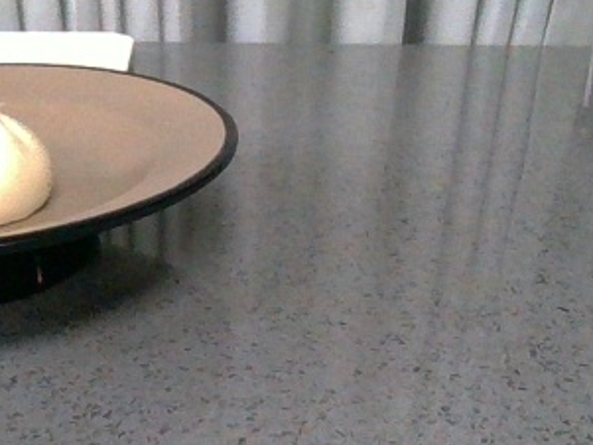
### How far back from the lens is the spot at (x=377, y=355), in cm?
~25.6 cm

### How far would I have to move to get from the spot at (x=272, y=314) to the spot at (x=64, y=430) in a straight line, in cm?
~9.2 cm

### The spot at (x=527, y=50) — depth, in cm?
~72.1 cm

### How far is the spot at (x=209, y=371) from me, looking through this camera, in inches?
~9.5 in

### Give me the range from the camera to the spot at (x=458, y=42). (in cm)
~77.2 cm

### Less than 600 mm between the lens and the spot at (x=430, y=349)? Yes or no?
Yes

